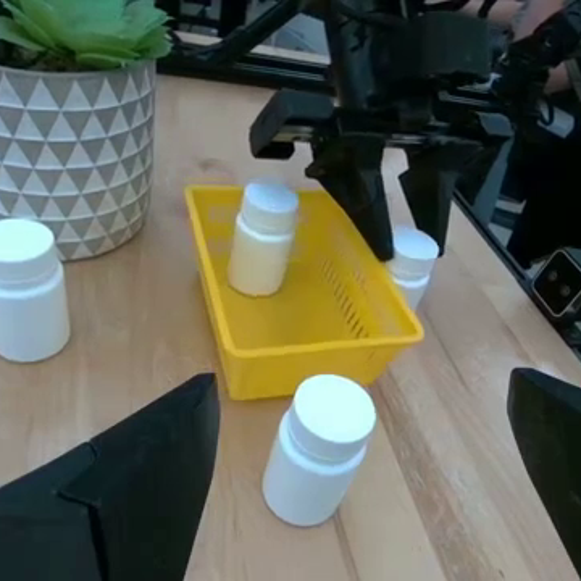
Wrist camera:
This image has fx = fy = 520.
Could you tell me the side and height adjustment to line the gripper up with the pale triangle-patterned pot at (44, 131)? Reply in plain English. -> Translate 16.1 cm left and 4.3 cm up.
Along the line the hand is pointing, how far ahead of the fingertips does the pale triangle-patterned pot lie? Reply in plain English. -> The pale triangle-patterned pot: 20.6 cm.
How much more forward travel do the fingers need to be level with the white bottle at (20, 276)? Reply in plain English. -> Roughly 14.2 cm ahead of the tips.
In the photo, does the stored bottle at (267, 218) appear to the left of the hand? (yes/no) -> Yes.
How far to the side of the end effector does the white bottle at (20, 276) lie? Reply in plain English. -> 15.2 cm left or so.
